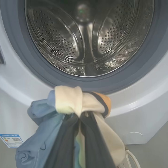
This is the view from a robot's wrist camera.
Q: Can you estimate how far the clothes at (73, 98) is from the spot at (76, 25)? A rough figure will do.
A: ~490 mm
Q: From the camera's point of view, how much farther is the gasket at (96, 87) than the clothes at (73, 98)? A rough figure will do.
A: ~221 mm
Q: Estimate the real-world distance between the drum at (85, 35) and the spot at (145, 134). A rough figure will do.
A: ~481 mm
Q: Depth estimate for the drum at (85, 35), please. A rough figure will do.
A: ~518 mm
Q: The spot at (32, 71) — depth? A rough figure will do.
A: ~257 mm
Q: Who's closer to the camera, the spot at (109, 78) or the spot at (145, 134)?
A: the spot at (109, 78)
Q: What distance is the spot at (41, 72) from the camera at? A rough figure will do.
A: ~265 mm
